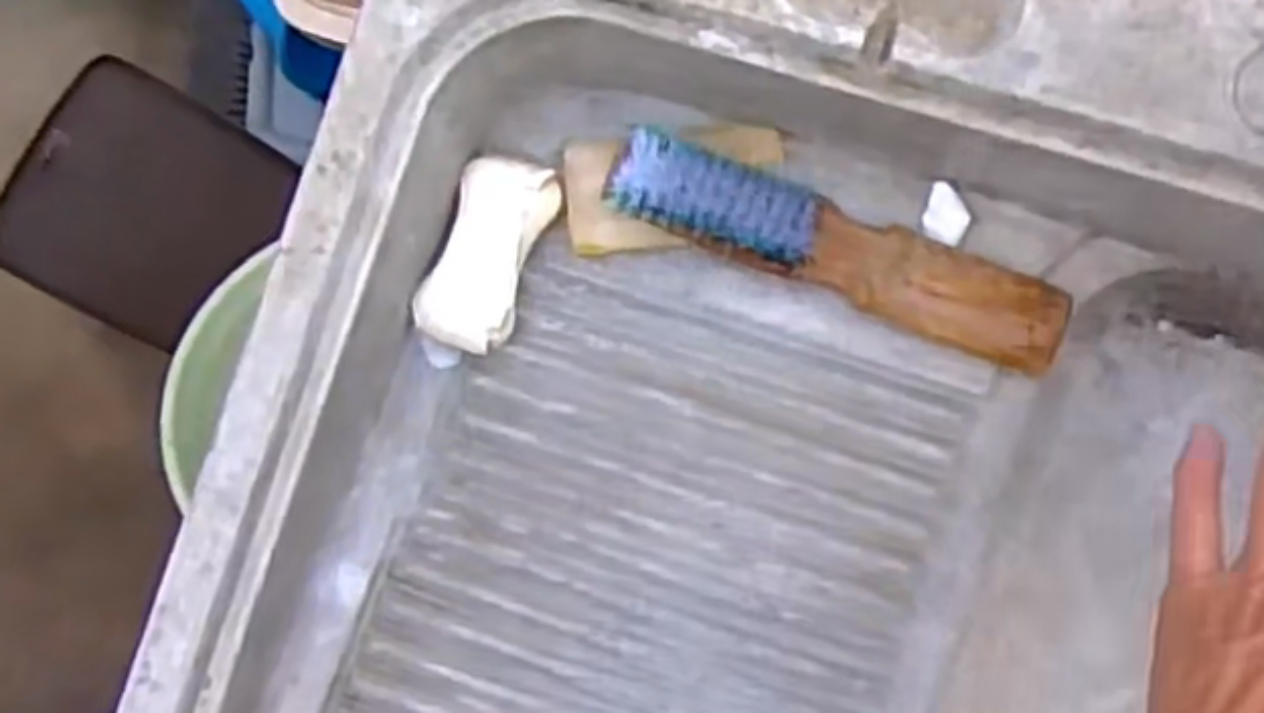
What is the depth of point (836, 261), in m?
0.55
